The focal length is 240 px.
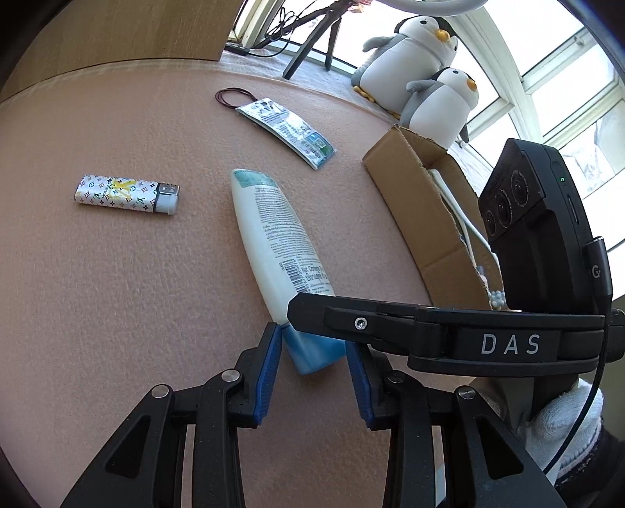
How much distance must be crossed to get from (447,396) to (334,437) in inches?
3.87

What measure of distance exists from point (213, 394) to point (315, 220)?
0.513 ft

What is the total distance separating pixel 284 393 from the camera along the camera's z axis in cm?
13.1

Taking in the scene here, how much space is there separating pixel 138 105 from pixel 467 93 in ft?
1.702

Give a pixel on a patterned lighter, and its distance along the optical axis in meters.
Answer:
(125, 194), 0.115 meters

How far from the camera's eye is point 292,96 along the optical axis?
10.76 inches

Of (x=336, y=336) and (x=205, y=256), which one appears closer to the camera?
(x=336, y=336)

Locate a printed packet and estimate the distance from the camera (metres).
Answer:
[285, 125], 0.219 metres

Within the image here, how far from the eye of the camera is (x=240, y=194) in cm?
14.7

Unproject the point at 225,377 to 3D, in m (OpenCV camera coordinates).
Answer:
(-0.032, 0.040, 0.076)

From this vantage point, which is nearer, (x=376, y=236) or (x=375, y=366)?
(x=375, y=366)

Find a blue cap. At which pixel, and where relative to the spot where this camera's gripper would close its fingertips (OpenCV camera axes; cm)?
[312,351], offset (0.0, 0.9, -1.3)

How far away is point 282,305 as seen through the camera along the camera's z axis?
12.4 cm

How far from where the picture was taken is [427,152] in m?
0.300

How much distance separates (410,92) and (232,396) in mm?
498

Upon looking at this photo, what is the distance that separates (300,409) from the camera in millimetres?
131

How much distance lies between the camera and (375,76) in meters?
0.375

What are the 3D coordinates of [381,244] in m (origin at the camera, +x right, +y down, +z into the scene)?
(0.066, -0.021, 0.227)

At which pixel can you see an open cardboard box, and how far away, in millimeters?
(422,203), 216 millimeters

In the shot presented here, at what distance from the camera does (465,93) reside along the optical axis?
0.978 feet

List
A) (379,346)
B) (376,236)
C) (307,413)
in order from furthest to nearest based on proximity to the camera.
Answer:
(376,236), (307,413), (379,346)

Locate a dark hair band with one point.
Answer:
[233, 96]
